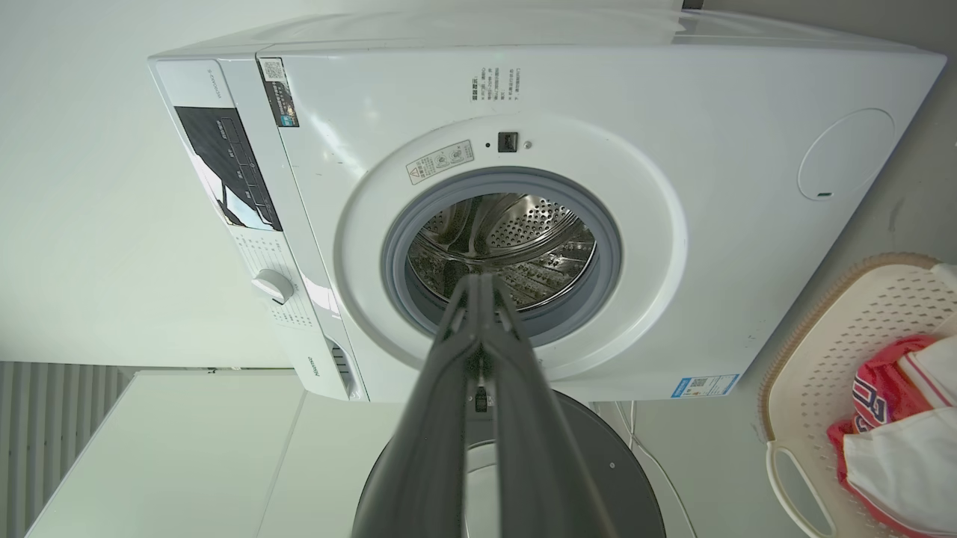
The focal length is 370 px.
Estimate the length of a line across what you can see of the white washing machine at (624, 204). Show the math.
Physical size ≈ 81.3 cm
Edges: (214, 204), (857, 204)
Size in the image = 857 - 214 = 643 px
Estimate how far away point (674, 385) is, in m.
0.696
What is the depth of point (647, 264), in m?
0.524
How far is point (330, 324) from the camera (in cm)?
57.8
